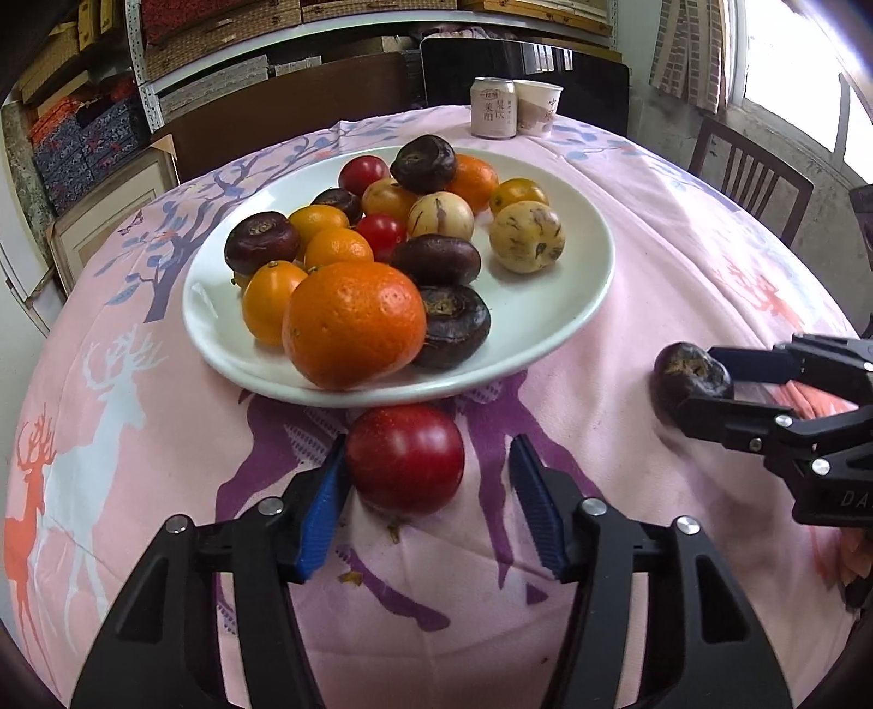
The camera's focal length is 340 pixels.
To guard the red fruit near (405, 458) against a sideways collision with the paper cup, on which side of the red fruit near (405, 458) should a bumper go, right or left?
right
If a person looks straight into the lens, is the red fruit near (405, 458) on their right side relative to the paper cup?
yes
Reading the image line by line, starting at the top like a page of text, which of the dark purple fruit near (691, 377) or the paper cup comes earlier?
the paper cup
